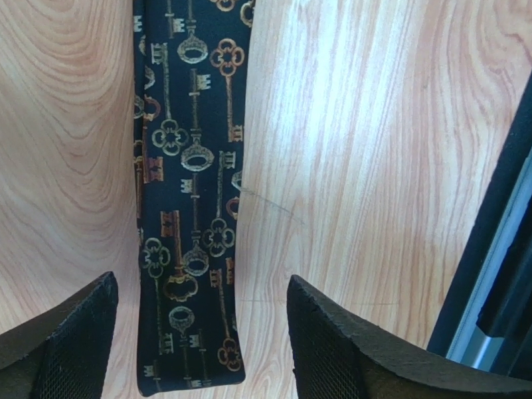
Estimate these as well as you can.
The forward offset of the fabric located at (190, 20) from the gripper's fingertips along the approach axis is 58 mm.
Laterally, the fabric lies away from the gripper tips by 4 mm left.
